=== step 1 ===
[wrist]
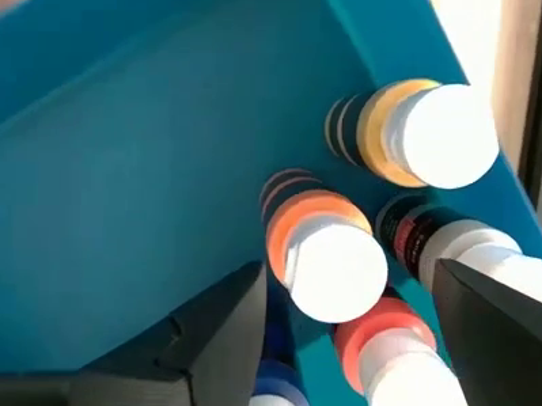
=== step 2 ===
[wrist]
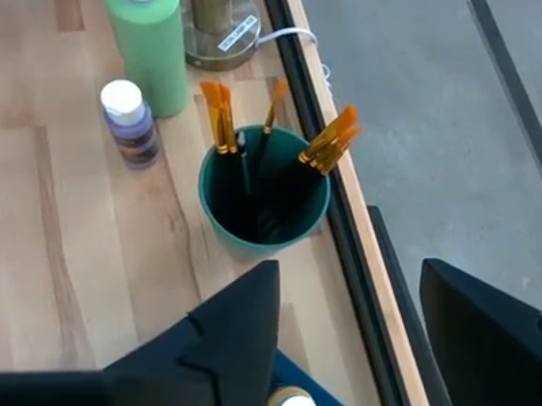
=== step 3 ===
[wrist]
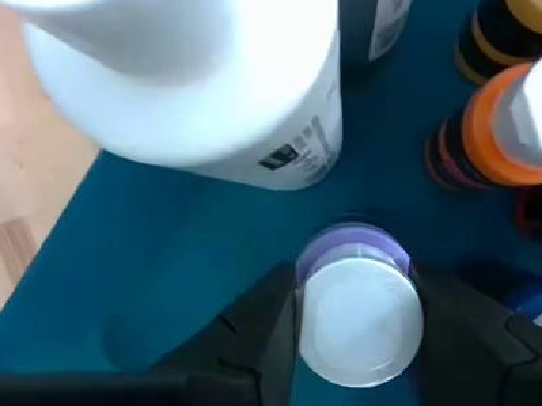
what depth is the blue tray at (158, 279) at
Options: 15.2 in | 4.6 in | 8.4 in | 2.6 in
8.4 in
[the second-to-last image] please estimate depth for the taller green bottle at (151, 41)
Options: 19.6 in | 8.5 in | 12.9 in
12.9 in
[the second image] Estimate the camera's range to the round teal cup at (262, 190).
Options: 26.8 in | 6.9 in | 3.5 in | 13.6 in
13.6 in
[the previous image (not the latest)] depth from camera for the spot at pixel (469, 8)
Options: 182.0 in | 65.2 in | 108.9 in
65.2 in
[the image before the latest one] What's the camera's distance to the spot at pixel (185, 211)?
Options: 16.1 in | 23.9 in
16.1 in
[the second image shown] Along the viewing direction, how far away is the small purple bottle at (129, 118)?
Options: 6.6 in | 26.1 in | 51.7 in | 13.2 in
13.2 in
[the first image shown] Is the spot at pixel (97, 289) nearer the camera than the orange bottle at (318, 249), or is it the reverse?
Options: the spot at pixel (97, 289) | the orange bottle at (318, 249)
the orange bottle at (318, 249)
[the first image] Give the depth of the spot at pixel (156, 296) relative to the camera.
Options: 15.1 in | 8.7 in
8.7 in
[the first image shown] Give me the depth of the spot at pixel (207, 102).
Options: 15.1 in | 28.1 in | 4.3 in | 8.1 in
8.1 in
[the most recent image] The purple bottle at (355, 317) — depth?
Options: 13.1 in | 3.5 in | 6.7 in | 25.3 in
3.5 in
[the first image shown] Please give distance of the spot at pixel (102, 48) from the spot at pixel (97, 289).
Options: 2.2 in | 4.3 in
4.3 in
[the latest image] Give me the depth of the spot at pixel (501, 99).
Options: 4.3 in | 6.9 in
4.3 in
